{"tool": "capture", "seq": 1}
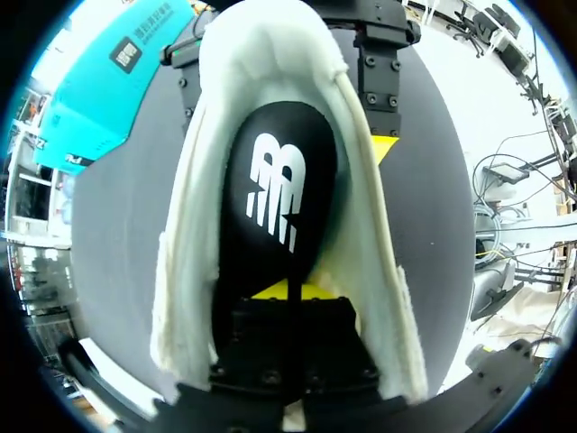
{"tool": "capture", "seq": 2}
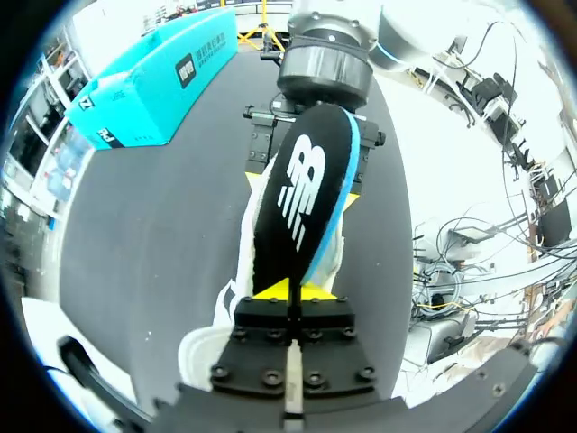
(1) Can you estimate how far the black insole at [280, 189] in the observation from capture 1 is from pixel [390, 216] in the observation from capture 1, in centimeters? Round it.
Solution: About 9 cm.
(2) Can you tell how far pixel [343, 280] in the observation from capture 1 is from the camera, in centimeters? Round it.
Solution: Roughly 9 cm from the viewpoint.
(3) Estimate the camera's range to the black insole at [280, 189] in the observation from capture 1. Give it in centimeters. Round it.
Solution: I'd say 10 cm.
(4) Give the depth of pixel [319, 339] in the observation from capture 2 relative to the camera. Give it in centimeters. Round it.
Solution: Roughly 6 cm from the viewpoint.
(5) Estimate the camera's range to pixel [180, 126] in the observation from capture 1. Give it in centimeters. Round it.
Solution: Somewhere near 16 cm.
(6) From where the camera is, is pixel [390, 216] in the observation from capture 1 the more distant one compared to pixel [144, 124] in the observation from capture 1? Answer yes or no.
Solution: No.
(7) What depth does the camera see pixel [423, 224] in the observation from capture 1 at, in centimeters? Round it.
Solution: Estimated at 13 cm.
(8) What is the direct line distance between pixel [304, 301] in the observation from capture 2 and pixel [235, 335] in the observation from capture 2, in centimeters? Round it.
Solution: Estimated: 4 cm.
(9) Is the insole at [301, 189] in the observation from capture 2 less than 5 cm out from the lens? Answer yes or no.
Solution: No.
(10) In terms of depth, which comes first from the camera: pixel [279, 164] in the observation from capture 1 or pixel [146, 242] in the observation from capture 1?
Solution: The closer one is pixel [279, 164] in the observation from capture 1.
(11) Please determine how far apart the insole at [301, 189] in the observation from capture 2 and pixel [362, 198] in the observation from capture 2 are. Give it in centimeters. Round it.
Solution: I get 17 cm.
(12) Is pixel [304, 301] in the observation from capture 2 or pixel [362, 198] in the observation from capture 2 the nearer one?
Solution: Pixel [304, 301] in the observation from capture 2 is in front.
